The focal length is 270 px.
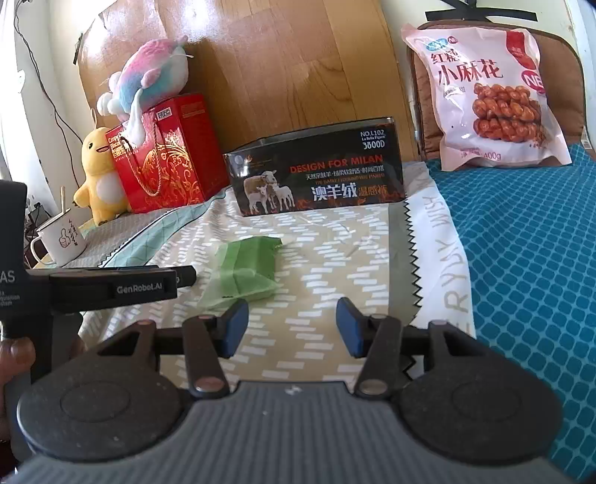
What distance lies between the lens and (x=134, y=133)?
1.231 feet

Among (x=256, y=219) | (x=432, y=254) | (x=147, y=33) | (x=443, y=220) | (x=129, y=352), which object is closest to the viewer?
(x=129, y=352)

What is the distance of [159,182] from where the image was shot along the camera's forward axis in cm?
45.6

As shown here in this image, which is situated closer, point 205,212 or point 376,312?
point 376,312

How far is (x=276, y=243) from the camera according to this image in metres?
0.241

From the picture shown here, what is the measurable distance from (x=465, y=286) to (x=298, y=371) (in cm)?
10.5

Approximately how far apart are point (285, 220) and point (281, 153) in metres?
0.074

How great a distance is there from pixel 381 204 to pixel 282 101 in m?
0.284

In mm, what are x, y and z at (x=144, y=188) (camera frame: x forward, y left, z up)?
(484, 285, 99)

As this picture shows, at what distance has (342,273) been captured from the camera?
195mm

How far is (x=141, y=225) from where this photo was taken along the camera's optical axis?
420 mm

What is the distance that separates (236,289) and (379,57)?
399 millimetres

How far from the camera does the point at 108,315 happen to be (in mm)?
216

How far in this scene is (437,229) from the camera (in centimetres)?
20.3

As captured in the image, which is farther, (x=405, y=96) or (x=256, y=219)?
(x=405, y=96)

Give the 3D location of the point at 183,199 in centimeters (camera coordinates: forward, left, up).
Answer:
(48.2, 19.6, 7.3)

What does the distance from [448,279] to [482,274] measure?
0.028 m

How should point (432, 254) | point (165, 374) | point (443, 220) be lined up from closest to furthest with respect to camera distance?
point (165, 374)
point (432, 254)
point (443, 220)

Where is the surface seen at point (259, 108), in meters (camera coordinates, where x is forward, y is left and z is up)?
(0.462, 0.056, 0.236)

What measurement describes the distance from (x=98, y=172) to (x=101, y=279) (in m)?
0.508

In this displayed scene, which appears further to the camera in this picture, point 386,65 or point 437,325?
point 386,65

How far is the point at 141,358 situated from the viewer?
0.064m

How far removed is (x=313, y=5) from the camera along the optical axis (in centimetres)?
32.5
